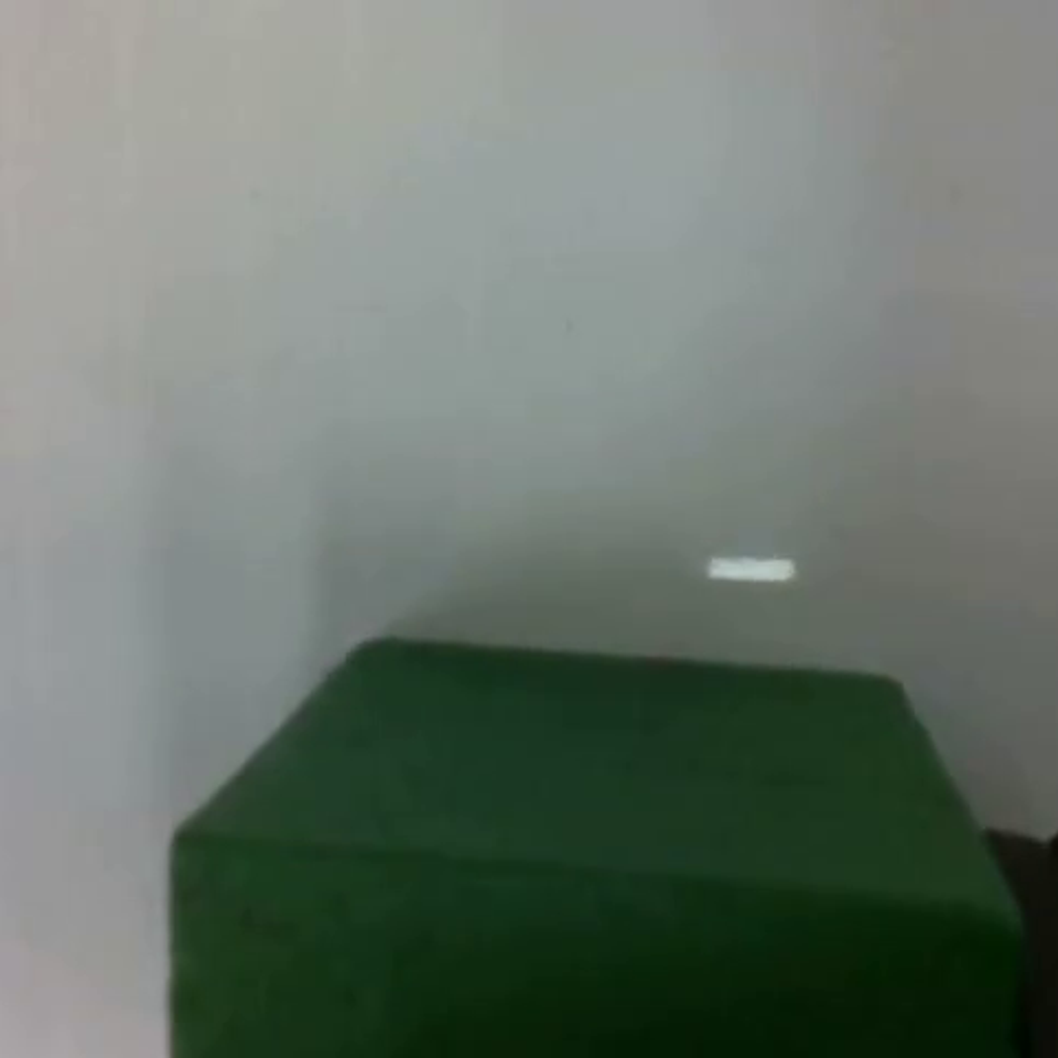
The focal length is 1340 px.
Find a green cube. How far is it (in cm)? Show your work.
Location: (594, 860)
Edges: (173, 848), (986, 848)
Size in the image = 986 - 173 = 813 px
Real size ~ 5.4 cm
Distance = focal length * real size / size in the image = 1340 * 5.4 / 813 = 8.9 cm
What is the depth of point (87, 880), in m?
0.14
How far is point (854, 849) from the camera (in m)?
0.09
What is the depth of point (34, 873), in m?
0.14
